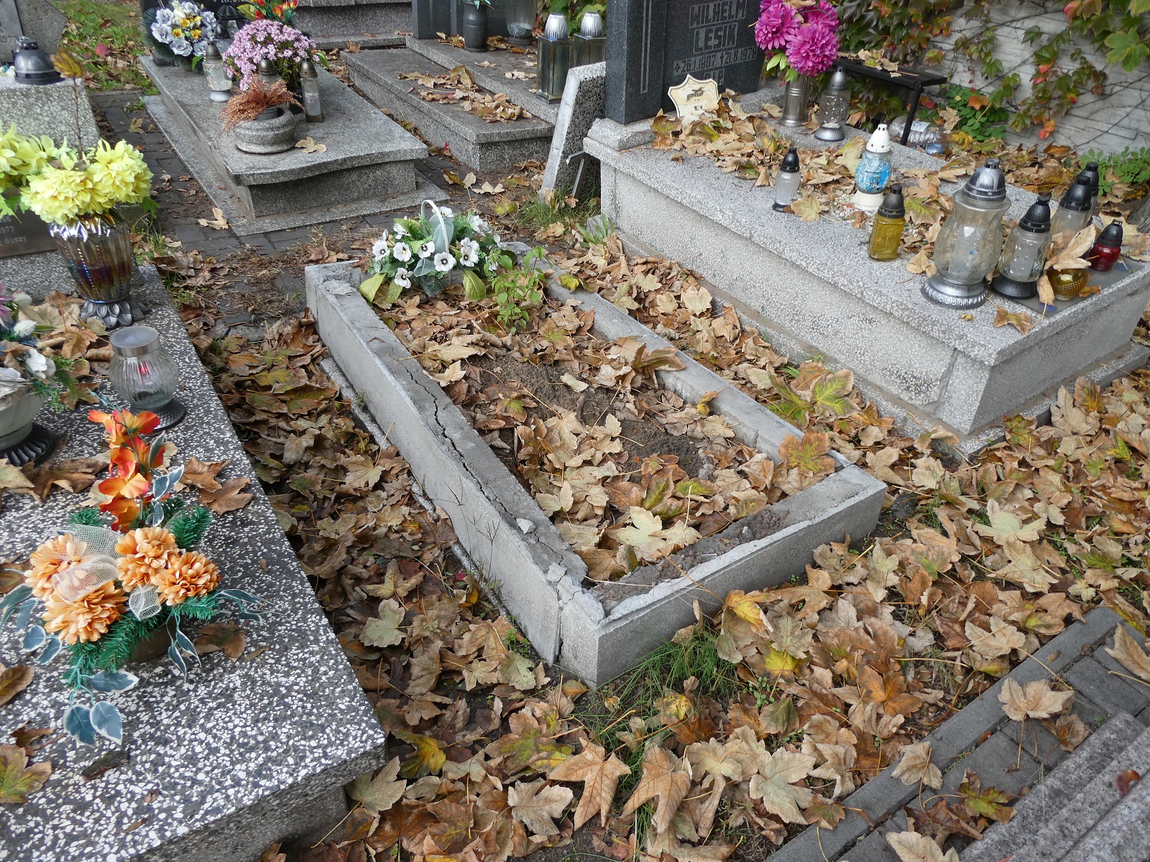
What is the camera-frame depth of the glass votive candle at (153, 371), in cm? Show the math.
Edges: (132, 325), (156, 430)
True span parallel to the image plane: about 22.1 cm
Span in pixels = sqrt((156 - 132)^2 + (430 - 325)^2) = 108 px
Focal length: about 800 px
Depth = focal length * true span / span in pixels = 800 * 22.1 / 108 = 163.7 cm
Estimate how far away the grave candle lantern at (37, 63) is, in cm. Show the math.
Edges: (24, 35), (24, 84)
True span parallel to the image plane: about 12.6 cm
Span in pixels = 84 - 35 = 49 px
Depth = focal length * true span / span in pixels = 800 * 12.6 / 49 = 205.7 cm
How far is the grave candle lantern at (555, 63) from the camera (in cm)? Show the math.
Edges: (556, 13), (554, 101)
True span parallel to the image plane: about 44.2 cm
Span in pixels = sqrt((556 - 554)^2 + (101 - 13)^2) = 88 px
Depth = focal length * true span / span in pixels = 800 * 44.2 / 88 = 401.8 cm
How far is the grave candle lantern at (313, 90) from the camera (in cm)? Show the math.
Edges: (306, 59), (315, 122)
True span parallel to the image plane: about 28.9 cm
Span in pixels = sqrt((315 - 306)^2 + (122 - 59)^2) = 64 px
Depth = focal length * true span / span in pixels = 800 * 28.9 / 64 = 361.2 cm
